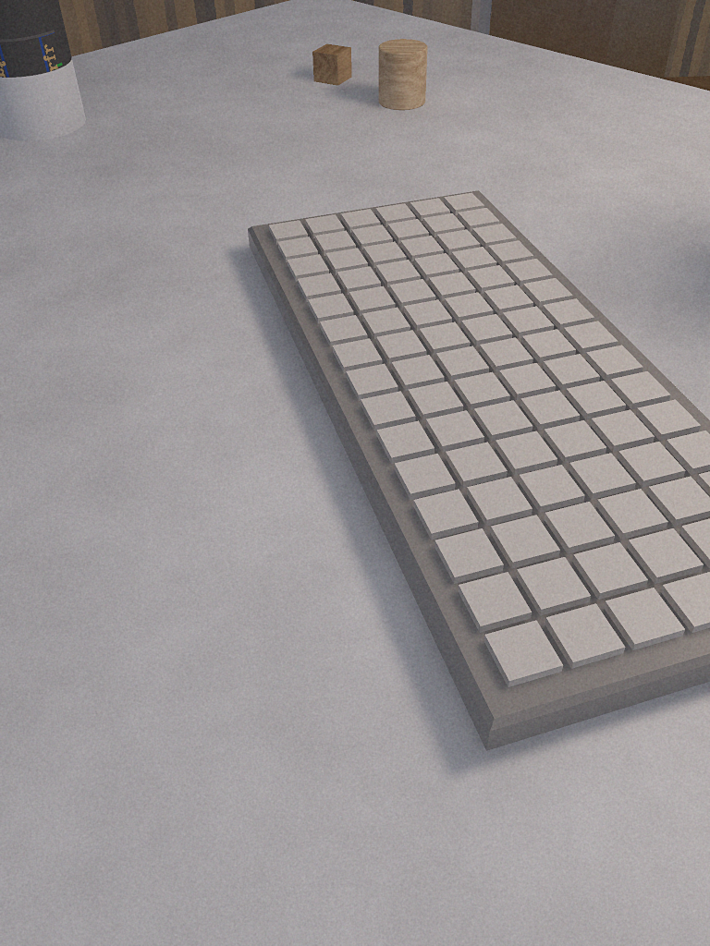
In this picture, how far from the camera is the keyboard near (507, 456) in mm? Tell me briefly.
=> Depth: 290 mm.
Give the depth of the spot at (361, 66) relative to the camera. Give it in mm. Tell me briefly.
=> Maybe 658 mm.
Which is further into the scene, the spot at (358, 26) or the block near (332, 64)? Answer in a sentence.
=> The more distant is the spot at (358, 26).
The cylinder near (402, 74) is how far from the camera in mm? Tell me briefly.
=> 568 mm, roughly.
what depth is the spot at (280, 347) at
Give it in mm. Answer in a sentence.
=> That's 372 mm.
